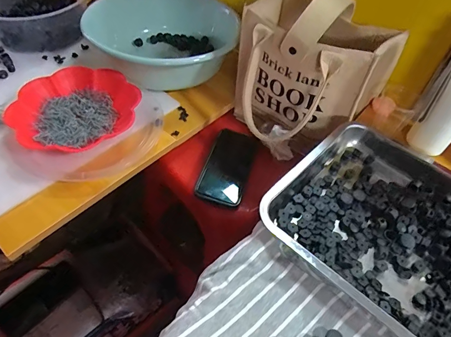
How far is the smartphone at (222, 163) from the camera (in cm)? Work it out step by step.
Edges: (237, 132), (215, 203)
True span parallel to the image plane ≈ 13.3 cm
Span in pixels = √((237 - 215)² + (203 - 132)²) = 74 px
Focal length ≈ 340 px
Depth = focal length × true span / span in pixels = 340 × 13.3 / 74 = 61.1 cm
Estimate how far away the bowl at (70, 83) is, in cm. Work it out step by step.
Edges: (15, 137), (140, 89)
True span parallel to the image plane ≈ 23.1 cm
Span in pixels = √((140 - 15)² + (137 - 89)²) = 134 px
Depth = focal length × true span / span in pixels = 340 × 23.1 / 134 = 58.6 cm
